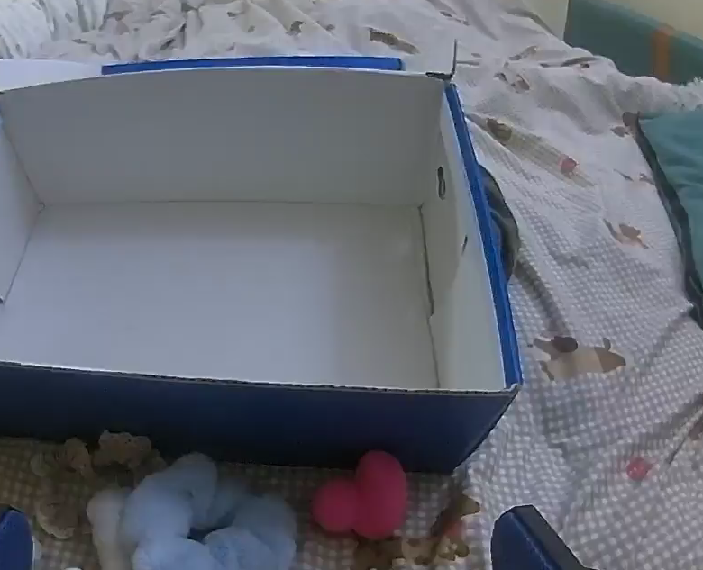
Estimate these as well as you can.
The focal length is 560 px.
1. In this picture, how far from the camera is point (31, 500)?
26.0 centimetres
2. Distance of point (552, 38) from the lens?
117.9 centimetres
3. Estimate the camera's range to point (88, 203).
43.6 centimetres
